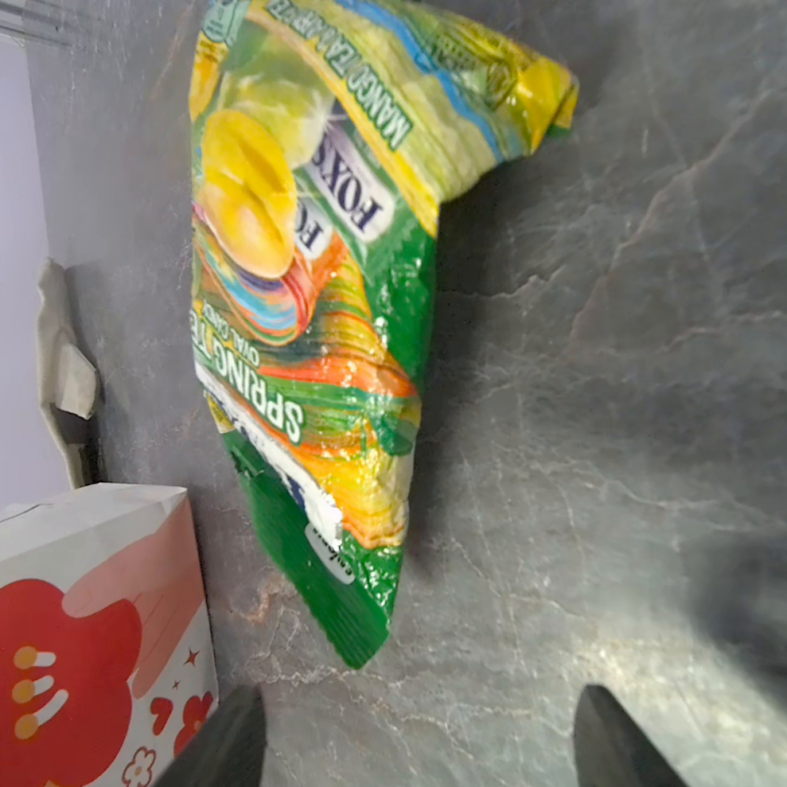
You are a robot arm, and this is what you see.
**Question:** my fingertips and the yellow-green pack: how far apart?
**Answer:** Straight-line range from the fingertips to the yellow-green pack: 107 mm.

